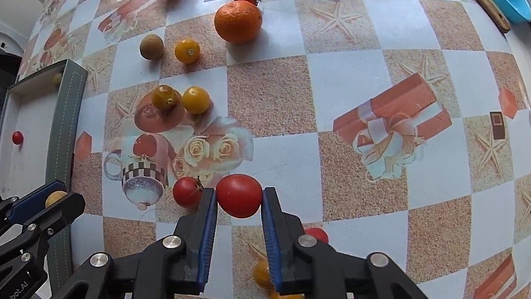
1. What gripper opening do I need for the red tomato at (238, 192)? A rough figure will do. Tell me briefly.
About 21 millimetres, judging by the image.
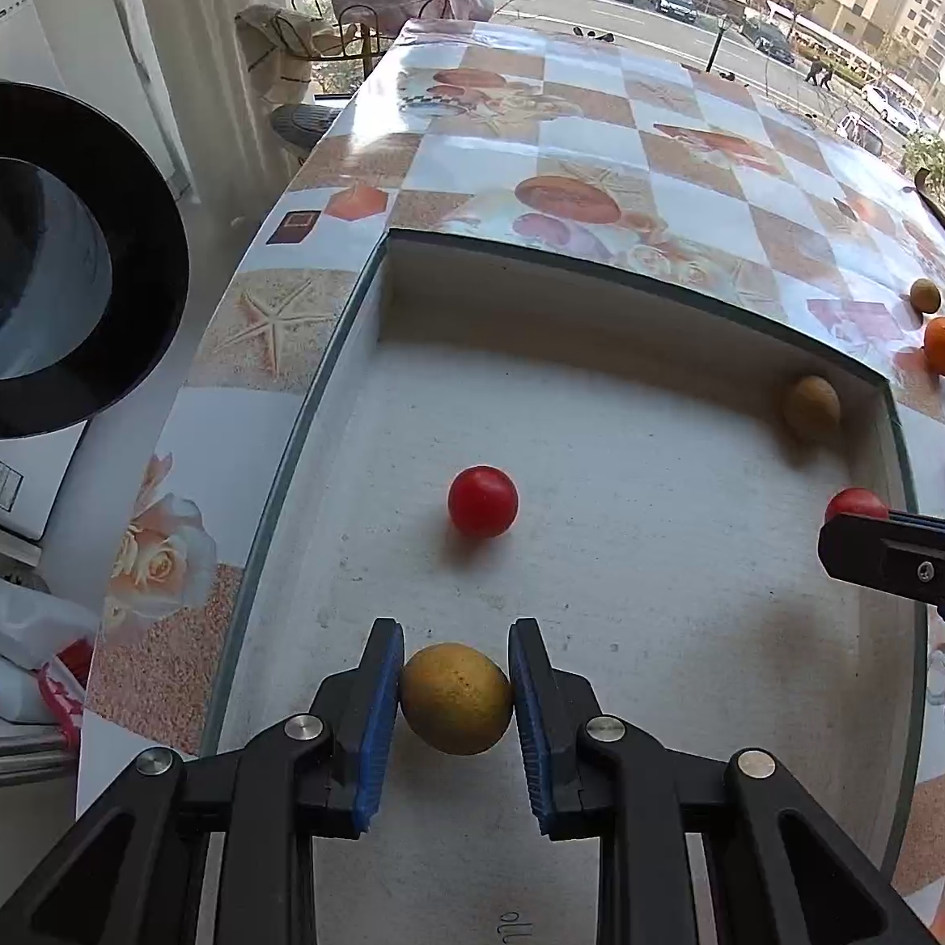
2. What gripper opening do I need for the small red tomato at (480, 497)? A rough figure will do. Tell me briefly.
About 20 millimetres, judging by the image.
